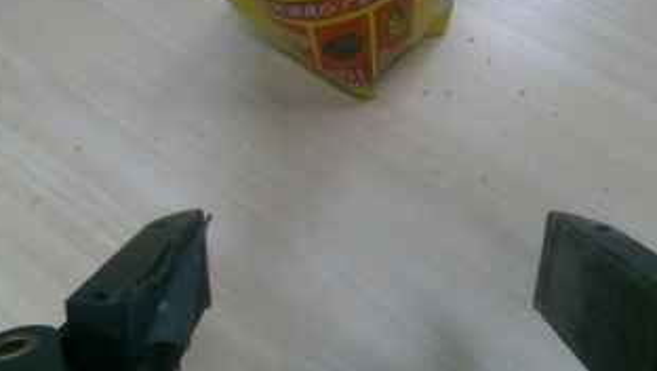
<question>Based on this photo, what's the distance between pixel 388,152 and pixel 190,1 in centimetres?</question>
<answer>10.4 centimetres</answer>
<question>Depth-wise, how much farther is pixel 388,152 than pixel 217,277 in centimetres?</question>
<answer>2.4 centimetres</answer>
<question>the depth at pixel 190,1 in centimetres?</question>
<answer>18.8 centimetres</answer>
<question>Is distance camera to pixel 222,49 smaller than 9 centimetres?</question>
<answer>no</answer>
